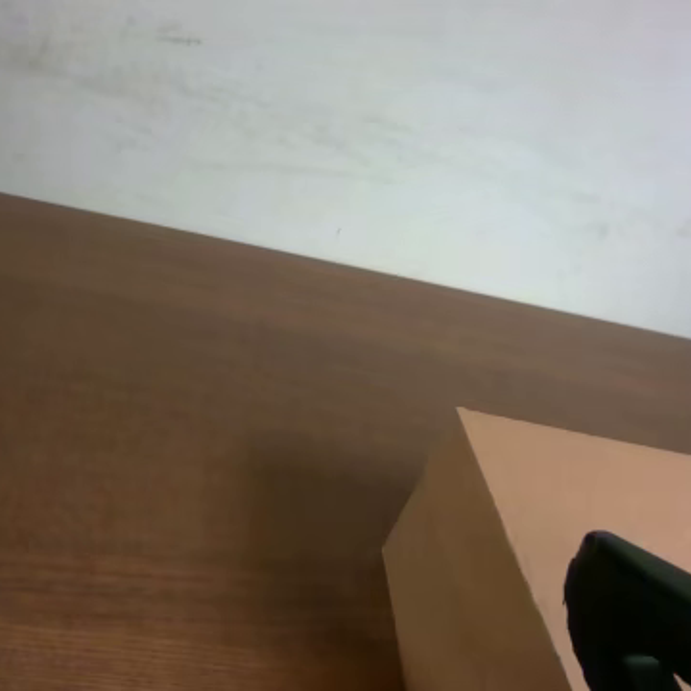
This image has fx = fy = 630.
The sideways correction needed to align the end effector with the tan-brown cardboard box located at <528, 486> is 0.099 meters to the right.
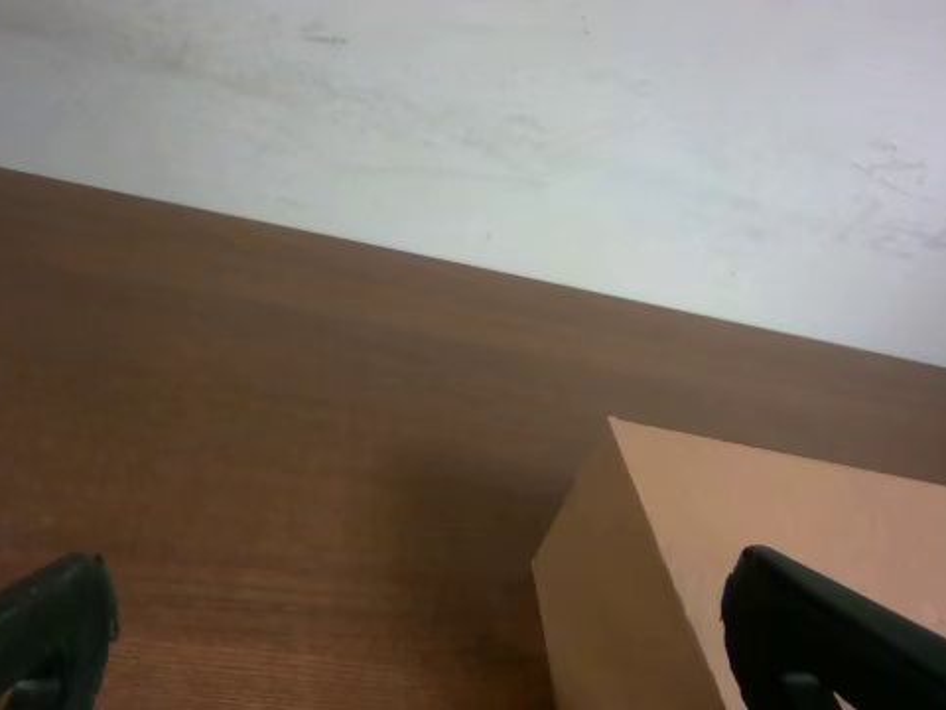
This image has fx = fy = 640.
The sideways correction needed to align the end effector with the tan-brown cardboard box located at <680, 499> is 0.098 meters to the right.
